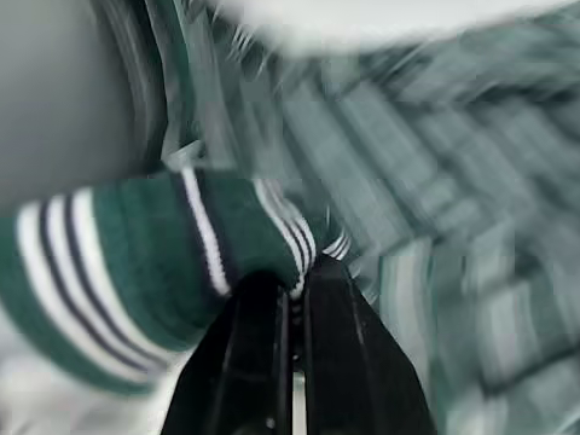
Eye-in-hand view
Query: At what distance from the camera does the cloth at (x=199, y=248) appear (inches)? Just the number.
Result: 2.9
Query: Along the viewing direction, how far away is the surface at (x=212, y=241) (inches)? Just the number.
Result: 2.9
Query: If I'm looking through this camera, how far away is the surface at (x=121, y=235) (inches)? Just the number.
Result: 2.9
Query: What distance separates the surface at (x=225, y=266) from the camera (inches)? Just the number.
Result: 2.9
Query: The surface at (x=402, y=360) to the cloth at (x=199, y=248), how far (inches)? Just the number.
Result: 1.7
